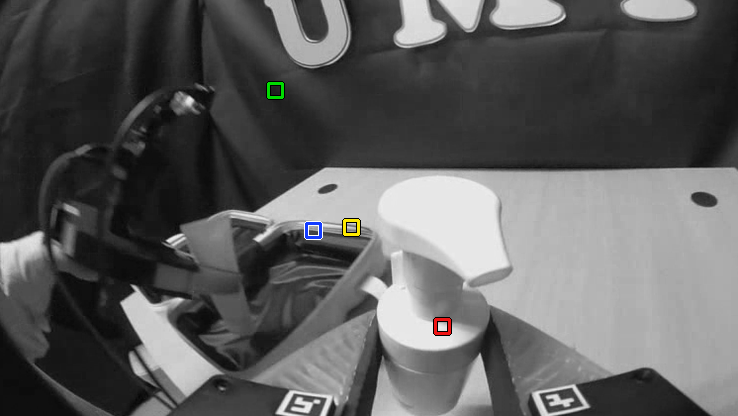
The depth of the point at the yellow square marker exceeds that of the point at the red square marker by 39.7 cm.
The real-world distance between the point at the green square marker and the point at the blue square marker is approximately 58.1 cm.
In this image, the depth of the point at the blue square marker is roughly 55.7 cm.
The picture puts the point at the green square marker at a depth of 88.3 cm.
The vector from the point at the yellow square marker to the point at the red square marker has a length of 40.1 cm.
